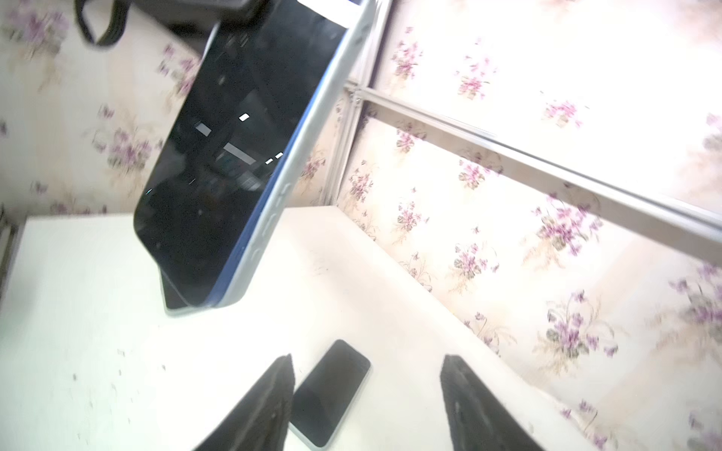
1. Out of the point at (x=535, y=116) and the point at (x=70, y=267), which one is the farther away?
The point at (x=535, y=116) is more distant.
2. Distance of the point at (x=444, y=25) from the lens, in cm?
Roughly 68.2 centimetres.
3. Which is the closer of the two, the point at (x=633, y=404) or the point at (x=176, y=392)?
Pretty sure it's the point at (x=176, y=392).
4. Is the point at (x=124, y=293) out past 88 centimetres from the camera? (yes/no)
no
5. From this vantage point, how far off is the point at (x=657, y=316), in cm?
It's about 43.2 centimetres away.
6. How far are the point at (x=444, y=25) and the point at (x=70, y=267) from each other, in cm?
approx 93.1 centimetres
